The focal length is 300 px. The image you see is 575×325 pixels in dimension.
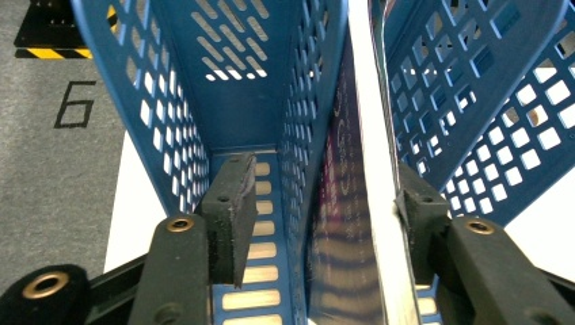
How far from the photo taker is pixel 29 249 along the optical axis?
2.867ft

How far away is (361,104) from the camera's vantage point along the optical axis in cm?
7.8

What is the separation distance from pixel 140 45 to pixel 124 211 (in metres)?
0.25

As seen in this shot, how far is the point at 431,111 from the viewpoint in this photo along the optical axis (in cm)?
18.9

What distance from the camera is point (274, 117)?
1.002 feet

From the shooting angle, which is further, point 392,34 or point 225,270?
point 392,34

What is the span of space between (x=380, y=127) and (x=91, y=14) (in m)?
0.10

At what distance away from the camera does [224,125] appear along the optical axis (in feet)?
1.01

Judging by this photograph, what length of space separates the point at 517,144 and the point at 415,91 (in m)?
0.10

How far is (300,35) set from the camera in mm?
178

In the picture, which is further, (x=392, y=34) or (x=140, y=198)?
(x=140, y=198)

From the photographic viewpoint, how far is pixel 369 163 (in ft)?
0.24

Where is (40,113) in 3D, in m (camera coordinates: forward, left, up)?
(1.063, 0.901, 0.181)

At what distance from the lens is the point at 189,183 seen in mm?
222

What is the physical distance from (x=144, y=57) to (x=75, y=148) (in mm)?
1105

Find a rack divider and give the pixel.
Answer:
(299, 168)

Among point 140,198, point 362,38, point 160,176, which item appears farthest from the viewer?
point 140,198

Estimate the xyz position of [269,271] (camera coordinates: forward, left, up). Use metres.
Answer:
(0.314, 0.019, -0.116)

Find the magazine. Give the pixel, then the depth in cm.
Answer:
(376, 190), 7.2 cm
